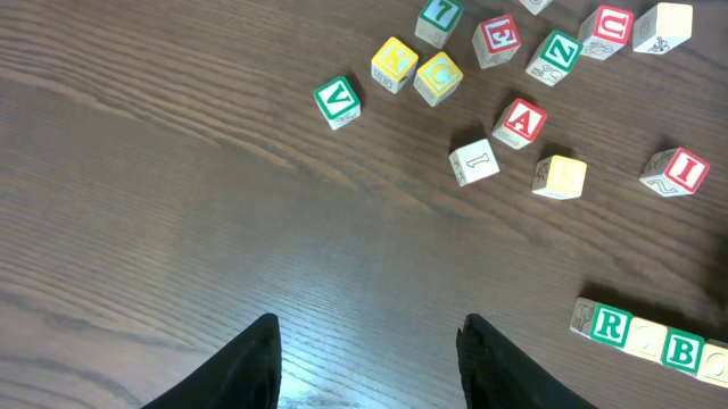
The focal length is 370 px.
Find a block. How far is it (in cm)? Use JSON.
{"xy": [676, 169], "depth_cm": 30.6}
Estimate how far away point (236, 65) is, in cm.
34.8
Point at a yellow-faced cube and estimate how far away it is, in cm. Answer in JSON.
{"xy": [560, 176], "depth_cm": 30.6}
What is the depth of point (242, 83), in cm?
34.6
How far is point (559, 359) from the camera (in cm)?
32.6
